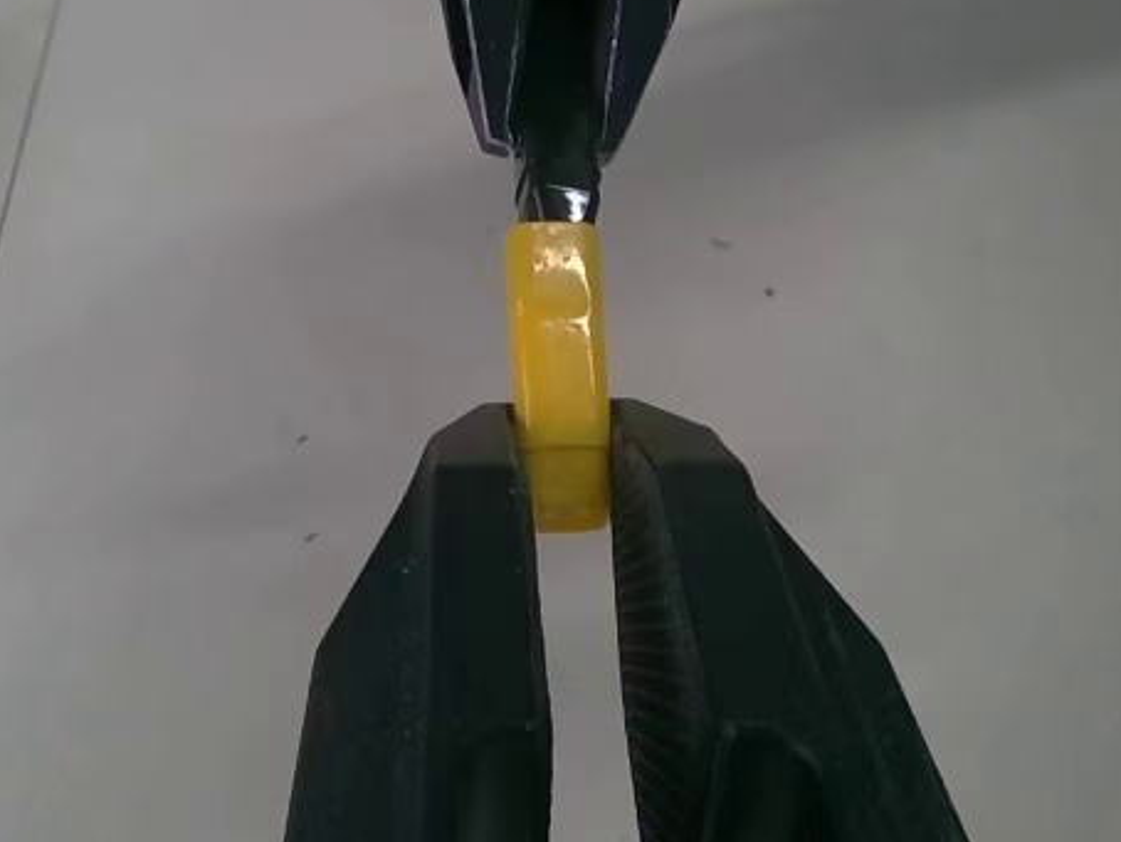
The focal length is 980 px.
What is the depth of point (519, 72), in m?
0.125
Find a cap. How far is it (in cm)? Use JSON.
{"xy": [561, 351], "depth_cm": 10.3}
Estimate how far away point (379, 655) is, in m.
0.067
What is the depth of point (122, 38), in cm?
36.5
